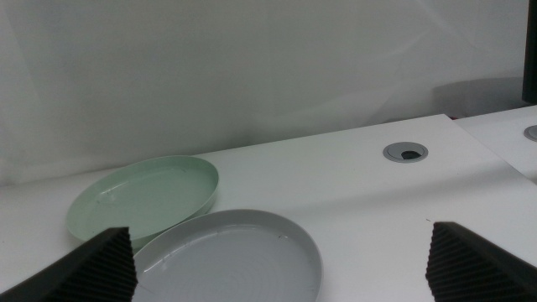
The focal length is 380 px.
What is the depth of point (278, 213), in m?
0.432
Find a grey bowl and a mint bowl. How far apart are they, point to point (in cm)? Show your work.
Grey bowl: at (235, 256), depth: about 37.4 cm
Mint bowl: at (143, 197), depth: about 51.3 cm
Difference in the image plane: about 14.2 cm
Depth difference = 51.3 - 37.4 = 13.9 cm
Straight-line distance = sqrt(difference in the image plane^2 + depth difference^2) = sqrt(14.2^2 + 13.9^2) = 19.9 cm
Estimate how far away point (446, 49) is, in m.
0.622
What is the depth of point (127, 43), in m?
0.530
